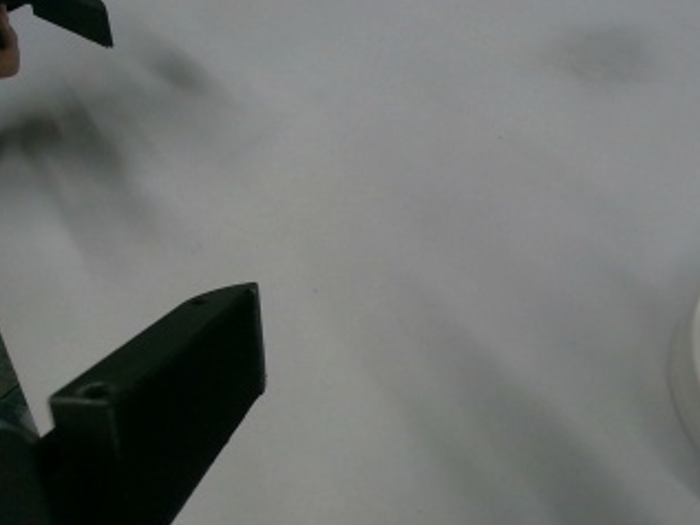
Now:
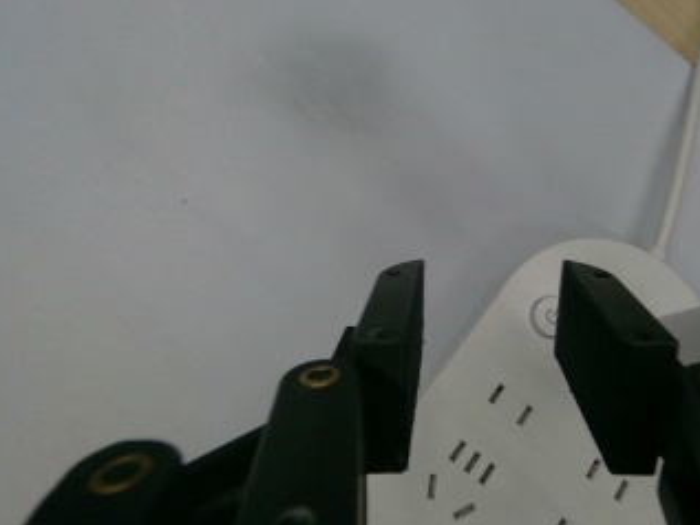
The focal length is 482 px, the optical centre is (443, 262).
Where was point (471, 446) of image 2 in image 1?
out of view
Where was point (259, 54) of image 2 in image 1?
[543, 43]
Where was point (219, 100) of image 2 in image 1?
[518, 74]
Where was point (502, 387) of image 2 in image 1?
out of view
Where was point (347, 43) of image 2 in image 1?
[611, 26]
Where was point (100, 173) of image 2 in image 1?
[440, 126]
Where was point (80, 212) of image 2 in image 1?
[429, 150]
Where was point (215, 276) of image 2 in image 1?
[528, 184]
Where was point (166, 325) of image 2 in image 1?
[495, 217]
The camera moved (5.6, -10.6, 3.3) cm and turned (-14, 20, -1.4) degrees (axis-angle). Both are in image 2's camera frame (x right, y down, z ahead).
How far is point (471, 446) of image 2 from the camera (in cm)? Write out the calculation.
Same point in image 1: out of view, so can't triangulate
Depth by eye ≈ 16.9 cm
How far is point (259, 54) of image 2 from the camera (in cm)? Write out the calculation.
Same point in image 1: (543, 43)
Lens distortion: small
Corrected for the turn = (543, 43) rotated by (14, -20, 1.4) degrees = (382, -116)
Disparity in y = -116 - 54 = -170 px
Pixels from centre = -116 - 262 = -378 px
Depth = (focal length · move down - pixels from centre · move ahead) / disparity = (482 · (-10.6) - (-378) · 3.3) / (-170) = (-5109.2 - (-1247.4)) / (-170) = -3861.8 / (-170) = 22.7 cm
